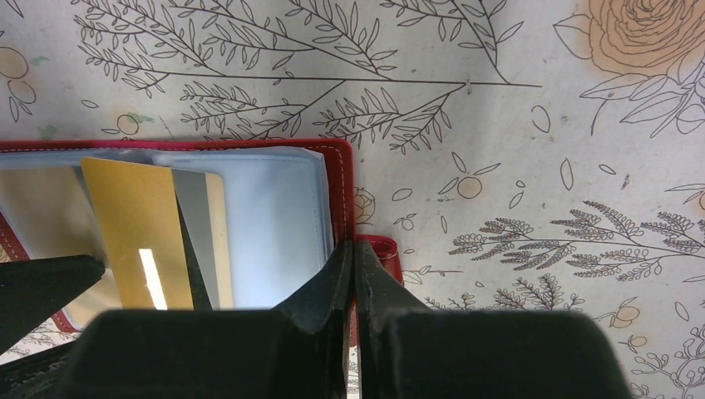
Q1. Depth of the spot at pixel column 353, row 239 from the viewer in mm?
A1. That's 150 millimeters.

Q2. Can you tell if the spot at pixel column 536, row 287 is more than 240 millimeters away from the camera? (yes/no)
A2. no

Q3. Depth reading at the spot at pixel column 423, row 65 in mm?
A3. Depth: 117 millimeters.

Q4. From where the camera sits, does the spot at pixel column 294, row 126 lie nearer than the spot at pixel column 665, row 370? (yes/no)
A4. yes

Q5. Distance from the spot at pixel column 534, row 63 to the spot at pixel column 353, row 239 in mm?
A5. Roughly 91 millimeters in a straight line.

Q6. What's the distance to the spot at pixel column 534, row 63 from the camera position in mm?
A6. Estimated at 114 millimeters.

Q7. Let me know the depth of the spot at pixel column 650, row 41. Use mm.
A7. Looks like 108 millimeters.

